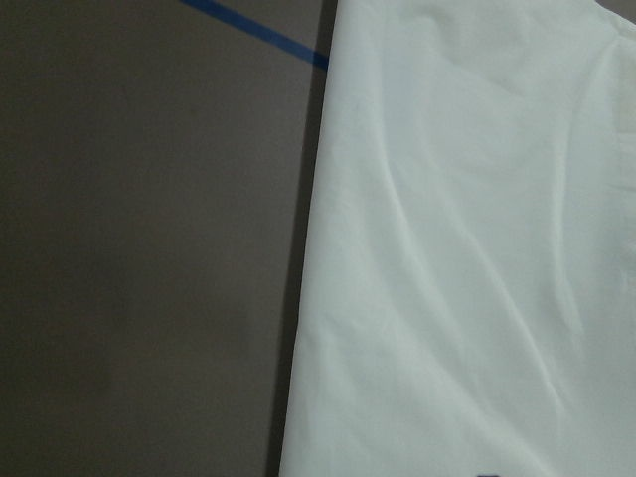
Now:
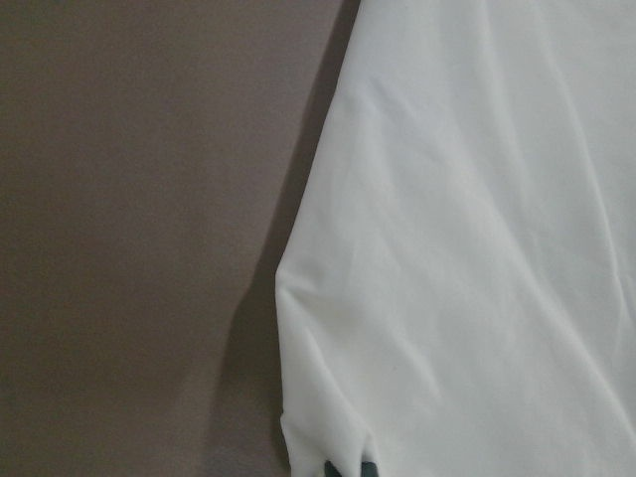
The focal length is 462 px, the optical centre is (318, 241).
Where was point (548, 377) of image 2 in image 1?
out of view
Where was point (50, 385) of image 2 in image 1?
out of view
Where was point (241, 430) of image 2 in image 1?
out of view
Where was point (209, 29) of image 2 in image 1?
[196, 330]
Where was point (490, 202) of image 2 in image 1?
[434, 368]
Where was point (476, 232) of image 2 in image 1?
[428, 397]
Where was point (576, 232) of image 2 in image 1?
[508, 361]
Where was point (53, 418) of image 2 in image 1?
out of view
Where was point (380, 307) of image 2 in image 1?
out of view
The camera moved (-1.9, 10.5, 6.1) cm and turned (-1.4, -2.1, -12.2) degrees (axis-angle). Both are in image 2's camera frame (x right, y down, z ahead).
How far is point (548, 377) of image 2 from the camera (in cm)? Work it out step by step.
Match in image 1: out of view, so can't triangulate
Depth by eye ~ 23.1 cm
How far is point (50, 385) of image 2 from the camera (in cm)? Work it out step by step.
Match in image 1: out of view, so can't triangulate
Depth by eye ~ 14.2 cm
